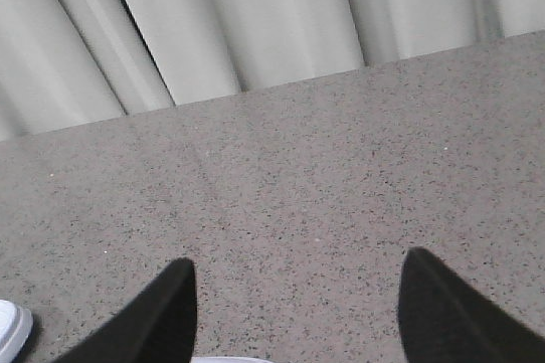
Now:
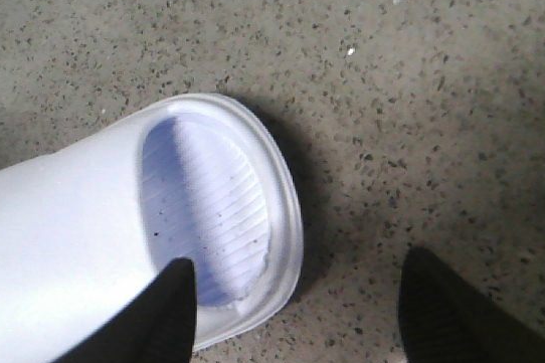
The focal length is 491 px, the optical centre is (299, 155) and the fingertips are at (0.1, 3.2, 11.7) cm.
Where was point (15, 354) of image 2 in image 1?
out of view
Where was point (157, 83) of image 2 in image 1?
[246, 344]
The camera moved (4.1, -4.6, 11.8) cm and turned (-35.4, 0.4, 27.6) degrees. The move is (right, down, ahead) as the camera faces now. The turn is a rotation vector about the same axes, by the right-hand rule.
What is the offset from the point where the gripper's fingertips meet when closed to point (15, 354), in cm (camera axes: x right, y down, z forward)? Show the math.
Same point in image 1: out of view, so can't triangulate
Depth by eye ≈ 16.5 cm
Right of the camera ≈ -9.4 cm
Down from the camera ≈ 6.6 cm
Offset = (right, down, depth) - fingertips = (-9.4, 6.6, 16.5) - (0.1, 3.2, 11.7) = (-9.5, 3.4, 4.8) cm
Would closing now pinch that exact spot? no
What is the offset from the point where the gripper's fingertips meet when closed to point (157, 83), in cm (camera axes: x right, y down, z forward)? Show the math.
Same point in image 1: (246, 344)
Lens distortion: small
Without the rotation = (246, 344) rotated by (35.4, -0.4, -27.6) degrees = (263, 45)
Parallax in x = 263 - 157 = 106 px
Pixels from centre = 263 - 299 = -36 px
Depth = (focal length * move right - pixels from centre * move ahead) / parallax = (491 * 4.1 - (-36) * 11.8) / 106 = (2013.1 - (-424.8)) / 106 = 2437.9 / 106 = 23.0 cm
Right of the camera = (x - centre x) * depth / focal length = (157 - 299) * 23.0 / 491 = -6.7 cm
Down from the camera = (y - centre y) * depth / focal length = (83 - 155) * 23.0 / 491 = -3.4 cm
Offset = (right, down, depth) - fingertips = (-6.7, -3.4, 23.0) - (0.1, 3.2, 11.7) = (-6.8, -6.6, 11.3) cm
Would closing now pinch that exact spot? no
